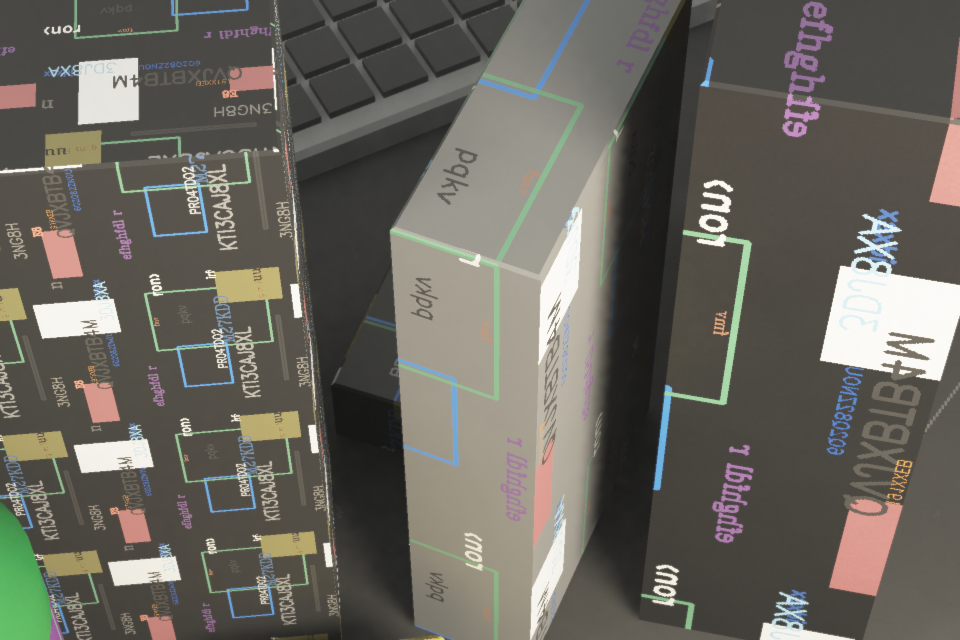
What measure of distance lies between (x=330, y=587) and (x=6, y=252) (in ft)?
0.523

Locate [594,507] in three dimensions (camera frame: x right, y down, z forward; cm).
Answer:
(3.2, 5.2, 59.4)

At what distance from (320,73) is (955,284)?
29.8cm

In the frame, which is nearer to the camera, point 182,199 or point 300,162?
point 182,199

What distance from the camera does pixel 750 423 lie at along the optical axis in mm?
501

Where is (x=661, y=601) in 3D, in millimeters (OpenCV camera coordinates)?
(49, 76, 577)

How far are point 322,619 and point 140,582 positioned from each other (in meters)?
0.053

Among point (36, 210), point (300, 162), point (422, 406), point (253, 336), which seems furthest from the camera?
point (300, 162)

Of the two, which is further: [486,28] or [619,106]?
[486,28]

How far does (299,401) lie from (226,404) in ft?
0.054

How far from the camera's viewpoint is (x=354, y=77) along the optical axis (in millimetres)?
686

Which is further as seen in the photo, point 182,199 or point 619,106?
point 619,106

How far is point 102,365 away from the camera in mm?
466

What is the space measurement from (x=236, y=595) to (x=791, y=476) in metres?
0.148

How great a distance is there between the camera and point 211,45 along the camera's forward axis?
17.02 inches

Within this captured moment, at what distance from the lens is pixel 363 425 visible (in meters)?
0.615

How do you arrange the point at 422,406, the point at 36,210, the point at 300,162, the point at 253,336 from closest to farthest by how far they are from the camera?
the point at 36,210 < the point at 253,336 < the point at 422,406 < the point at 300,162

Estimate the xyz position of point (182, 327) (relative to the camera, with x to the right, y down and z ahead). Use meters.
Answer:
(-0.064, 0.002, 0.458)

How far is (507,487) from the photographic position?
0.508 m

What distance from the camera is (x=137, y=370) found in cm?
46.9

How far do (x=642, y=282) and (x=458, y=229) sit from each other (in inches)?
4.54

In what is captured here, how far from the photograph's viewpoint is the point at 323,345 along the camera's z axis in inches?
25.36

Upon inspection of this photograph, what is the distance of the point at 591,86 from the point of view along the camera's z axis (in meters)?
0.469
